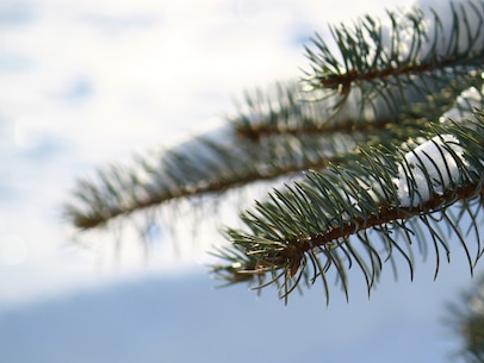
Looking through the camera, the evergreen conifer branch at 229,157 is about 44.7 centimetres away.
